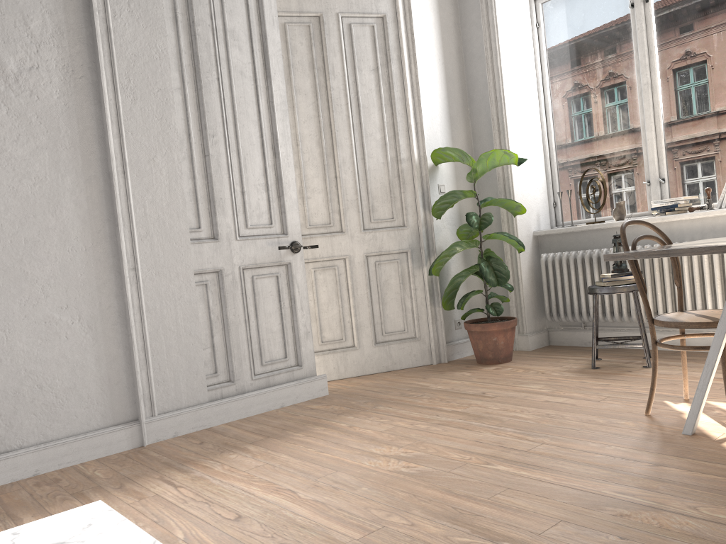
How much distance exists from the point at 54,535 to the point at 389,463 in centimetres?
160

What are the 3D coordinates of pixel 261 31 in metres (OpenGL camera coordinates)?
(-0.64, 1.57, -4.00)

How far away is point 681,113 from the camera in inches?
174

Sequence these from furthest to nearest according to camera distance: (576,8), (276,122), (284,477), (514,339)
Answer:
(576,8), (514,339), (276,122), (284,477)

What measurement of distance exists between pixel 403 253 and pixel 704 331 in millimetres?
2132

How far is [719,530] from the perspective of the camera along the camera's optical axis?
5.82 feet

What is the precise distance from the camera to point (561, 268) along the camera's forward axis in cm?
486

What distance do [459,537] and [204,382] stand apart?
2.10 metres

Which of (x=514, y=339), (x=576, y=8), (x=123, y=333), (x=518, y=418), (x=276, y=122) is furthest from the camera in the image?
(x=576, y=8)

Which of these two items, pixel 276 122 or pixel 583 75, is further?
pixel 583 75

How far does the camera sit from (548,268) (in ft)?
16.1

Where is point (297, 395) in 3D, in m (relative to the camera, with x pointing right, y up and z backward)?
(-0.41, -0.75, -3.98)

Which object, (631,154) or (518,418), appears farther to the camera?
(631,154)

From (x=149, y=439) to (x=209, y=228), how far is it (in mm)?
1231

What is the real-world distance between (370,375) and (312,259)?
37.7 inches

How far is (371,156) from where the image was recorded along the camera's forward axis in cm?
470

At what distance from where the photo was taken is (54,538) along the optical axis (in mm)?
1215

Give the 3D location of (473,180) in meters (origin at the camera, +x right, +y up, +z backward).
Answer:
(0.81, 0.72, -4.64)

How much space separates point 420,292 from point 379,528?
288 cm

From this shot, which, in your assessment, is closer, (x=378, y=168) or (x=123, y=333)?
(x=123, y=333)

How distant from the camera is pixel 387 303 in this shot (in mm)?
4738

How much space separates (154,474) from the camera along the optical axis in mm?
2822

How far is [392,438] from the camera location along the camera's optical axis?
3004 millimetres
